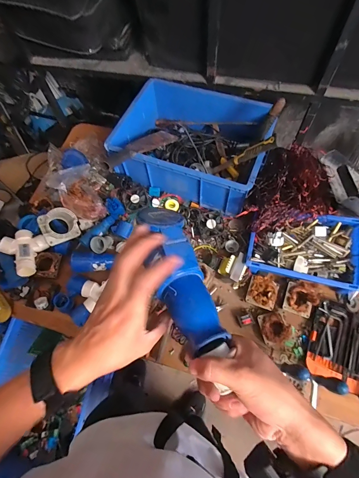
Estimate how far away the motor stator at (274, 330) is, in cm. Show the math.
Opposite edges: (269, 312), (280, 345)
True size ~ 9.9 cm
Size in pixels = sqrt((280 - 269)**2 + (345 - 312)**2) = 35 px
Focal length ~ 270 px
Depth = focal length * true size / size in pixels = 270 * 9.9 / 35 = 76.4 cm
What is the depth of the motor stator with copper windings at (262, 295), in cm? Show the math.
Opposite edges: (268, 274), (258, 307)
True size ~ 10.0 cm
Size in pixels = sqrt((268 - 258)**2 + (307 - 274)**2) = 34 px
Depth = focal length * true size / size in pixels = 270 * 10.0 / 34 = 79.4 cm
